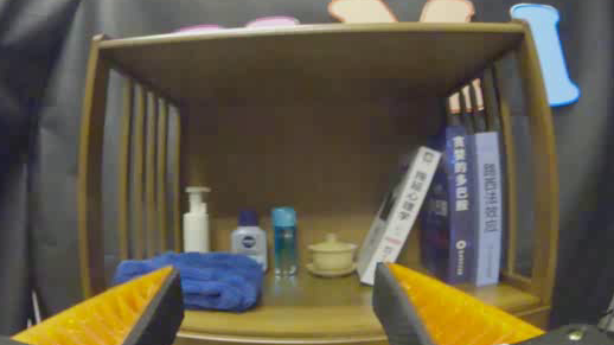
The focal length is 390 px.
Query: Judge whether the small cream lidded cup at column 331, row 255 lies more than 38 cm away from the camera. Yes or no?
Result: yes
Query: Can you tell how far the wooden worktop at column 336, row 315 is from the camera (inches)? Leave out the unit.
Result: 18
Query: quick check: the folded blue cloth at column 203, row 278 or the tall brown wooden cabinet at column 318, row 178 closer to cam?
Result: folded blue cloth
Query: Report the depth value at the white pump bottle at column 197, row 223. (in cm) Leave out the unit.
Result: 67
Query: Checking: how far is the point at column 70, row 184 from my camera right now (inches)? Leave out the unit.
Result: 29
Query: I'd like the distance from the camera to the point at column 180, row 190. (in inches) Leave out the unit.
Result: 29
